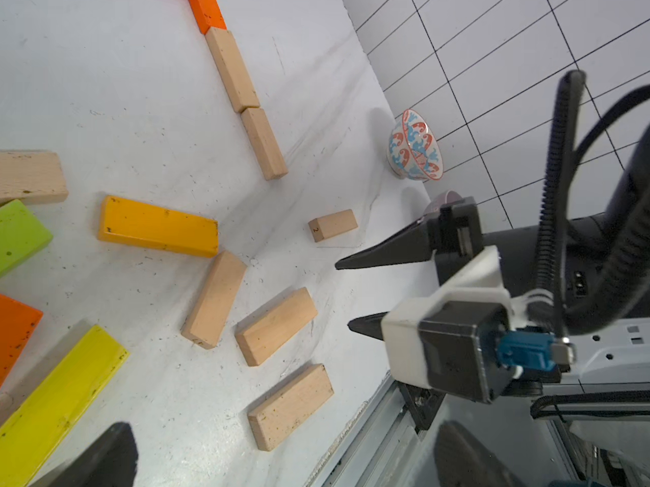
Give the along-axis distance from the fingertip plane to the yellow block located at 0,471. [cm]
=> 4.2 cm
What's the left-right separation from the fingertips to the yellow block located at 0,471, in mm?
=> left: 138 mm
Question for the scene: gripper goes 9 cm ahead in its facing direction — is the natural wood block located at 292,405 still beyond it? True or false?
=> true
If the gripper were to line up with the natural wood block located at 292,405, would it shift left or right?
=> right
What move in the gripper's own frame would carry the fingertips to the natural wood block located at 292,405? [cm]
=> right: 1.4 cm; down: 16.3 cm; forward: 14.3 cm
